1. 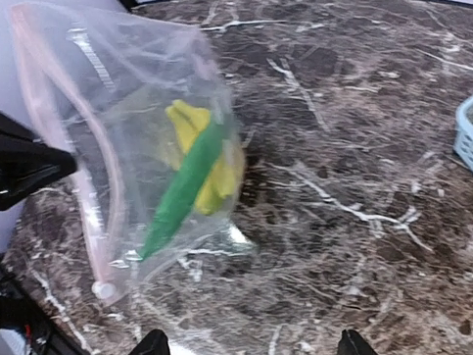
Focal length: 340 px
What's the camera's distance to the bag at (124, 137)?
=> approximately 21.0 cm
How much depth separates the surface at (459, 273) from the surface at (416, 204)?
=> approximately 4.8 cm
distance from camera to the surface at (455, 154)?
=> approximately 33.9 cm
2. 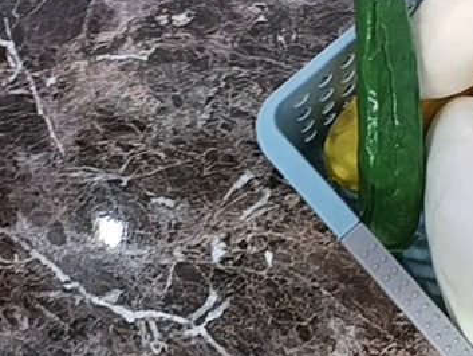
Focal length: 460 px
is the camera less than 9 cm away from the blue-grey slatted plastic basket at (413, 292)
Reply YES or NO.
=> NO
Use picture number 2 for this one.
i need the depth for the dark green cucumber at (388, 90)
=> approximately 18.0 cm
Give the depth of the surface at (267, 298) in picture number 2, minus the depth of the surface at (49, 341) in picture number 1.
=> -21.4 cm
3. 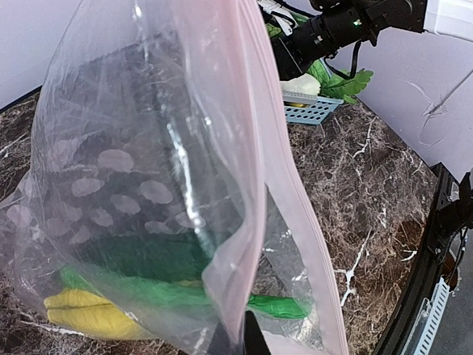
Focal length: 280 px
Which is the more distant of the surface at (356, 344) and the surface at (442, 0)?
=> the surface at (356, 344)
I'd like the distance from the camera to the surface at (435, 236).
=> approximately 47.4 cm
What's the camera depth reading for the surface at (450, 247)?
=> approximately 47.7 cm
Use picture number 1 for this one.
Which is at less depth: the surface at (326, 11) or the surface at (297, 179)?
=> the surface at (297, 179)
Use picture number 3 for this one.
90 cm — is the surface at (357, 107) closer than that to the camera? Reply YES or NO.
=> YES
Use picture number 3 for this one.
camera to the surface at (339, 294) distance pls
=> approximately 36.7 cm
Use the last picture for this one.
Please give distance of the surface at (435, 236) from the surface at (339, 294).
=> approximately 29.2 cm
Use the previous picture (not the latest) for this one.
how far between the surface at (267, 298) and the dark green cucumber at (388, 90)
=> approximately 13.9 cm
